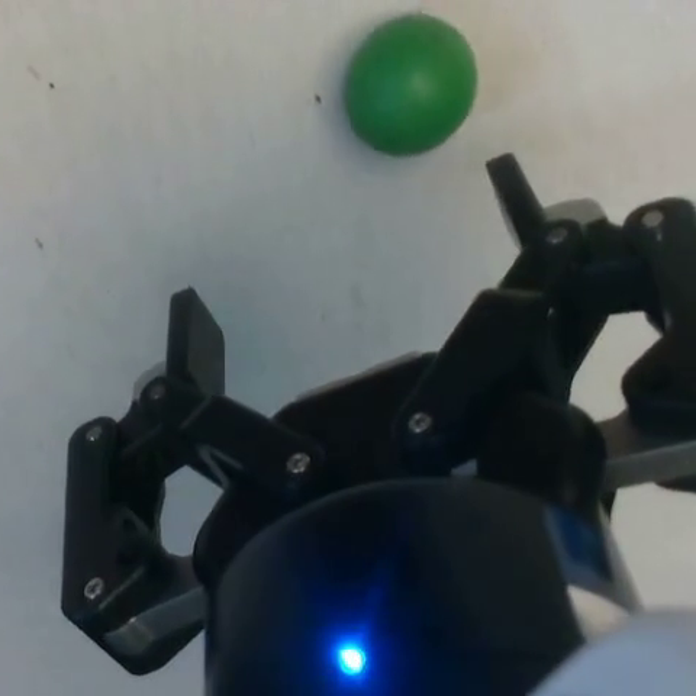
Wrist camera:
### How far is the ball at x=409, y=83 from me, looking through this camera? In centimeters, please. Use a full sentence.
From where the picture was taken, the ball at x=409, y=83 is about 27.5 cm away.

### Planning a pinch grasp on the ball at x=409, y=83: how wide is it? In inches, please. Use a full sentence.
A gripper closing on the ball at x=409, y=83 needs an opening of about 1.6 in.

